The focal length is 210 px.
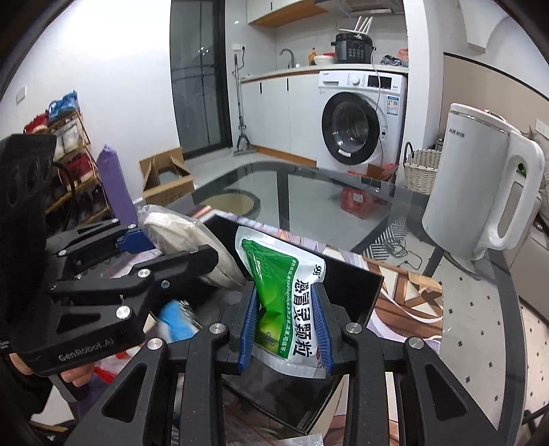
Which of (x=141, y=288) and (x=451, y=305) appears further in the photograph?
(x=451, y=305)

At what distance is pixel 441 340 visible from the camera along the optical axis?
524 millimetres

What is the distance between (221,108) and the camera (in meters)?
1.959

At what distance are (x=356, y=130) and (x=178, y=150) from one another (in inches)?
49.16

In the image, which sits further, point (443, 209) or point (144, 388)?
point (443, 209)

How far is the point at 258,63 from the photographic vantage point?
1.820m

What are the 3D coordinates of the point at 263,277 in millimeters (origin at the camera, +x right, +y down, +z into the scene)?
(-13, 23, 122)

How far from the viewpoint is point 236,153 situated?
224.5cm

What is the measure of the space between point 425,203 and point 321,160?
1.324m

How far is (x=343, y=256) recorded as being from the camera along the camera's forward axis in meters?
0.265

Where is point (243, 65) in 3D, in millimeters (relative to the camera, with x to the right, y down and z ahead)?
(-466, -1949, 1750)

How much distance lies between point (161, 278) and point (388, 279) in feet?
0.774

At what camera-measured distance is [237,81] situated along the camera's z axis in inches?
72.21

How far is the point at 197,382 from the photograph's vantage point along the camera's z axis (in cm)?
5.1

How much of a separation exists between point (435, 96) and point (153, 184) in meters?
1.875

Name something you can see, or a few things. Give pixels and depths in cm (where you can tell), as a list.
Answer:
- black box (342, 291): 16.3 cm
- dark sleeve (20, 394)
- green sachet (277, 295): 11.7 cm

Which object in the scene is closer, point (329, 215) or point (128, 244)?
point (128, 244)

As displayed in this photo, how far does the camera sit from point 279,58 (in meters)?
1.846
